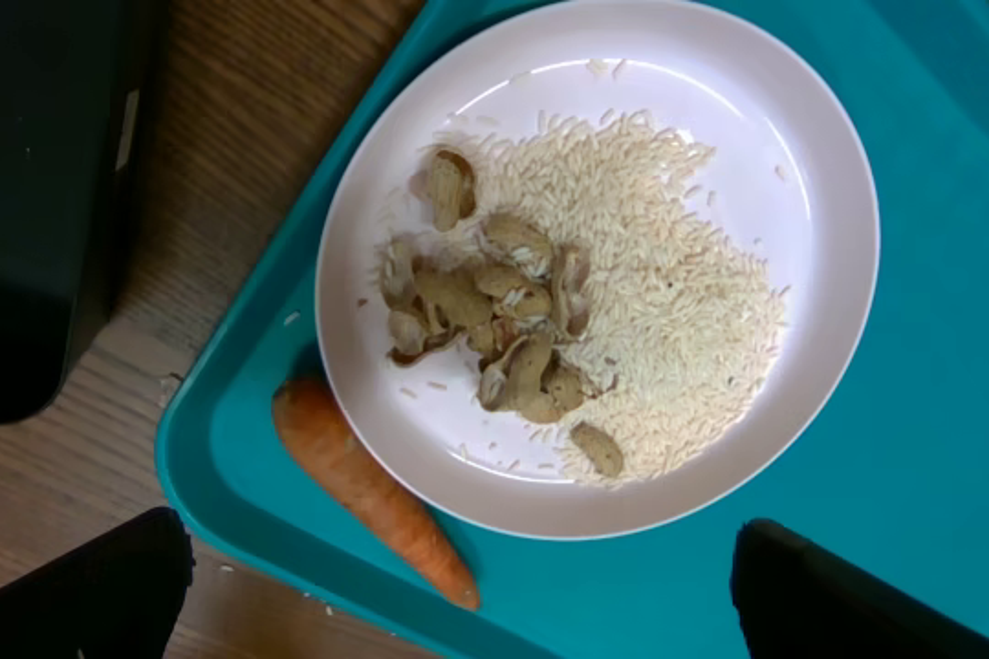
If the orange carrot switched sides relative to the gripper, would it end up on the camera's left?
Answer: no
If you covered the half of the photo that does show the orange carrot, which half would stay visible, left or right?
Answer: right
